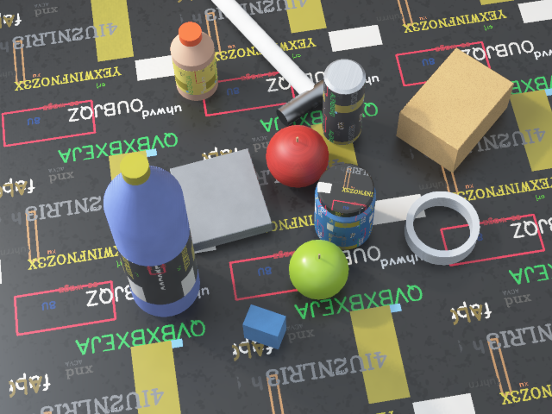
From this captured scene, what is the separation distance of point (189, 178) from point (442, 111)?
342 mm

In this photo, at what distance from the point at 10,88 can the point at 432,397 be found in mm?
718

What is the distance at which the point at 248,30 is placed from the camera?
163.2 cm

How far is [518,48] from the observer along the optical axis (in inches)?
64.46

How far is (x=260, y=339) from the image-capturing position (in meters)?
1.43

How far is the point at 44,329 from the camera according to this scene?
4.785 ft

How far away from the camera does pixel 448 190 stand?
153.7cm

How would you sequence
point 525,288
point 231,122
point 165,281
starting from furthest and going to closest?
point 231,122 > point 525,288 > point 165,281

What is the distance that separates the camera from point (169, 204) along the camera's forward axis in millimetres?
1253

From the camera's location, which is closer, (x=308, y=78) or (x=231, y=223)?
(x=231, y=223)

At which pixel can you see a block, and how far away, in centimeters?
(264, 327), 140.6 centimeters

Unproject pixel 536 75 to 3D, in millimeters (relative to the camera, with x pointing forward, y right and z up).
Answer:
(1616, 361, 183)

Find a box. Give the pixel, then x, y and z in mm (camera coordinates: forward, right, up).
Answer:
(454, 109), at (1521, 233, 127)

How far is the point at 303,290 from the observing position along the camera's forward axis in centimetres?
143.1

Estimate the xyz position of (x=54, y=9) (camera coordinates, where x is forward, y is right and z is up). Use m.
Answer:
(1.685, -0.320, 0.286)

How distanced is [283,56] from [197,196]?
0.796 ft

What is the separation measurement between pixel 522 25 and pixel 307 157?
404 millimetres

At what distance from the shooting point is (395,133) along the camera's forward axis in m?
1.58

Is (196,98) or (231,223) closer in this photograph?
(231,223)
